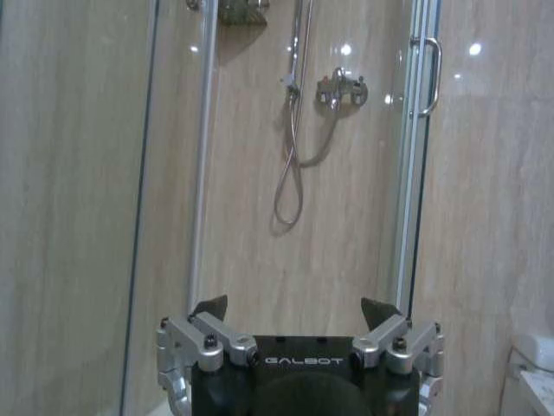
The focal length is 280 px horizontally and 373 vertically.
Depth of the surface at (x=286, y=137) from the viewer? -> Approx. 122.5cm
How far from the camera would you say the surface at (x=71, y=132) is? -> Approx. 67.5cm
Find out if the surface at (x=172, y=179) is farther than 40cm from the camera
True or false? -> True
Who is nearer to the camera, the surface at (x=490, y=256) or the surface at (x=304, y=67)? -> The surface at (x=490, y=256)
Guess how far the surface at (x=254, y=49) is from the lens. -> Approx. 129.3cm
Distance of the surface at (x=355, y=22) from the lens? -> Approx. 118.4cm
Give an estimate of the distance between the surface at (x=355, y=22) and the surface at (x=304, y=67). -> Approx. 25.2cm
